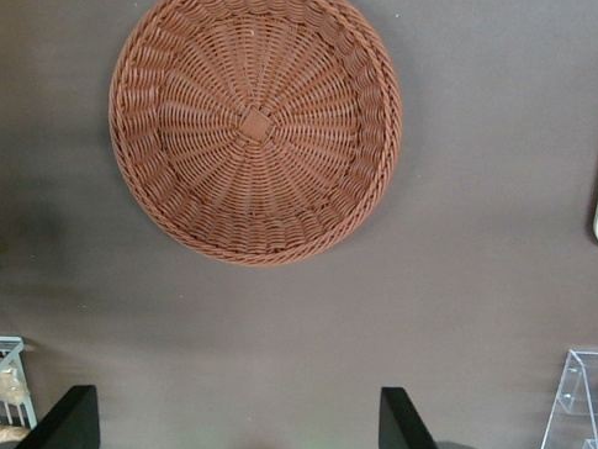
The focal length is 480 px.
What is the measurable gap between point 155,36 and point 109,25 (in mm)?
79

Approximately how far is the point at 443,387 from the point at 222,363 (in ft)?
0.986

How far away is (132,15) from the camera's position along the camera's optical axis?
50.0cm

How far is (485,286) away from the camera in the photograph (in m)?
0.589

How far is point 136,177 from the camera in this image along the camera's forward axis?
0.505 m

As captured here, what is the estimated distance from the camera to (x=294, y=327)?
622 millimetres

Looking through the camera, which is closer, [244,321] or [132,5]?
[132,5]

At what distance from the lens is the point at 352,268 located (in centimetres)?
58.9

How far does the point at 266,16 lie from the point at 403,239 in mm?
289

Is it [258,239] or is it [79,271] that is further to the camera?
[79,271]

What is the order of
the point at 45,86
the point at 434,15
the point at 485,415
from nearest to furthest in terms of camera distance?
the point at 434,15
the point at 45,86
the point at 485,415

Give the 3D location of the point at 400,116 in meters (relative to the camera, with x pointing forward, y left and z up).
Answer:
(0.468, -0.097, 0.103)

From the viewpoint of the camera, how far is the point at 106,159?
554 millimetres

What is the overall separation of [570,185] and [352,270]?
0.260 meters

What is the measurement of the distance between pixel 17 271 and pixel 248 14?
17.33 inches

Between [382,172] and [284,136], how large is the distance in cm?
11.4

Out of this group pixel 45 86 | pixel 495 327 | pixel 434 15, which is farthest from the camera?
pixel 495 327

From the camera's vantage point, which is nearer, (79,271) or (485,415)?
(79,271)

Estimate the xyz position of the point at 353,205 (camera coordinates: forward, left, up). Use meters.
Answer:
(0.508, -0.057, 0.020)

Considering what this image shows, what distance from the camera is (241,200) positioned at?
0.550 metres

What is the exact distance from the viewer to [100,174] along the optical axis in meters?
0.561

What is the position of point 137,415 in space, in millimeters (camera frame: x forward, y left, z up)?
(686, 239, -282)

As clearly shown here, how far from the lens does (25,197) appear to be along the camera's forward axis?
57.5 cm
